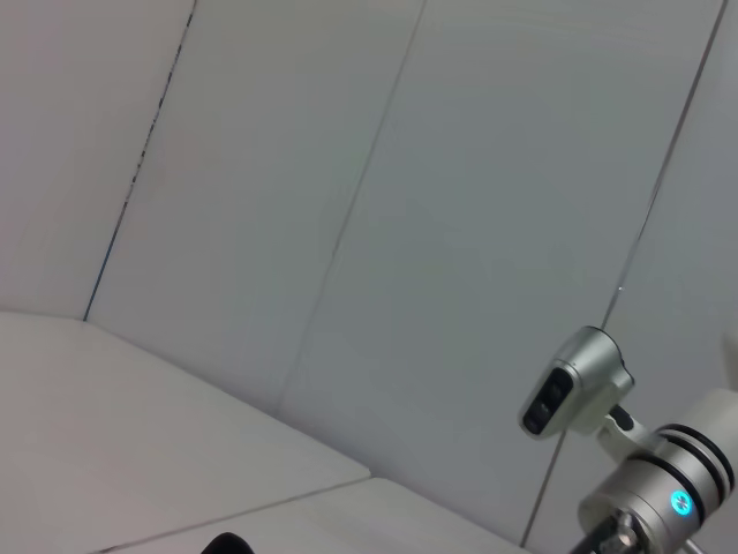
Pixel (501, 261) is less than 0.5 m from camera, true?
no

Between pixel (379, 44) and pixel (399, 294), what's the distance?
0.369 m

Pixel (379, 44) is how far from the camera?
1.023 m

